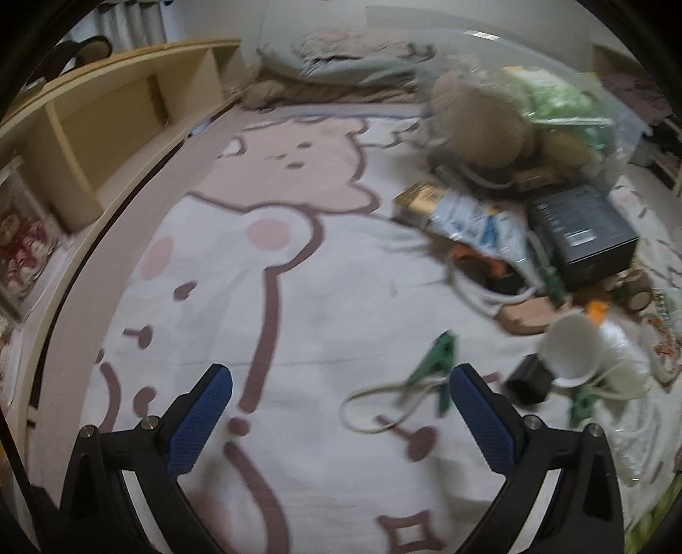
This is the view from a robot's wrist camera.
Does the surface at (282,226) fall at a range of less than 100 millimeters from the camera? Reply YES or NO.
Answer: NO
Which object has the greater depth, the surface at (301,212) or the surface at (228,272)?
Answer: surface at (301,212)
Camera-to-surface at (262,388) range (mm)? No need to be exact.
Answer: 142
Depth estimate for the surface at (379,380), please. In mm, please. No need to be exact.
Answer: 148
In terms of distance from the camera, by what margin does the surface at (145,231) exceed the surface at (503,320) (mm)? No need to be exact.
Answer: 111
